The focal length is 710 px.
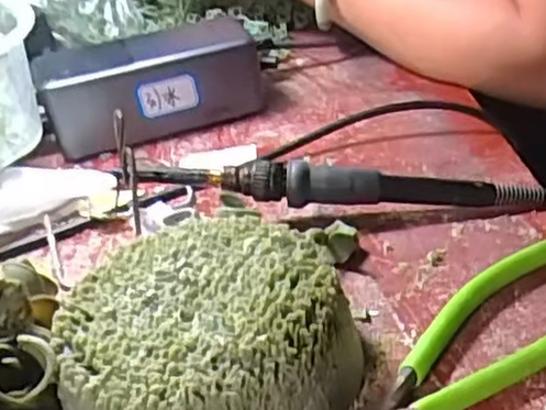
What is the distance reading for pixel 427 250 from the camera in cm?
33.1

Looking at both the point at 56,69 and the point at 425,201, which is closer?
the point at 425,201

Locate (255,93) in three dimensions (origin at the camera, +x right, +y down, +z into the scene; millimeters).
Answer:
(-10, -71, 477)

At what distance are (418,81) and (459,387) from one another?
0.29 metres

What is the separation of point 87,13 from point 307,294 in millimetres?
395

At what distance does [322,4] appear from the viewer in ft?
1.71

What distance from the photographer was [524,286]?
0.978ft

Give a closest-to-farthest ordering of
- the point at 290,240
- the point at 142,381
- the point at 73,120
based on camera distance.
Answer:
the point at 142,381 < the point at 290,240 < the point at 73,120

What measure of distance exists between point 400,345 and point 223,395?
9.0 cm

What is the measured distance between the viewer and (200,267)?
0.27 meters

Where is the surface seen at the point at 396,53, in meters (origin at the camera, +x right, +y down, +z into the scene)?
(0.087, -0.106, 0.510)

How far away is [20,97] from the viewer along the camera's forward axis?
405 millimetres

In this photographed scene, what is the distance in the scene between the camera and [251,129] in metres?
0.47

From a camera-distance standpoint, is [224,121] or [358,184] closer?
[358,184]

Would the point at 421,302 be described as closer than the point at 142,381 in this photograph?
No

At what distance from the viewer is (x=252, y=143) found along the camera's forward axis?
0.45m

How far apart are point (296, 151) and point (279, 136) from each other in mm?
37

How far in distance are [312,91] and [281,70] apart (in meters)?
0.04

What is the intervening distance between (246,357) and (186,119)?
0.873 ft

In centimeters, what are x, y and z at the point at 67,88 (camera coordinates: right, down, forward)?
(-11.5, -6.5, 43.8)

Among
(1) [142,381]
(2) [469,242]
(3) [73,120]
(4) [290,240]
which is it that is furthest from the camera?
(3) [73,120]

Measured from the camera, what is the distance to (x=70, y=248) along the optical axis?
14.89 inches

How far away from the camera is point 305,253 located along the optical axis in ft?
0.89
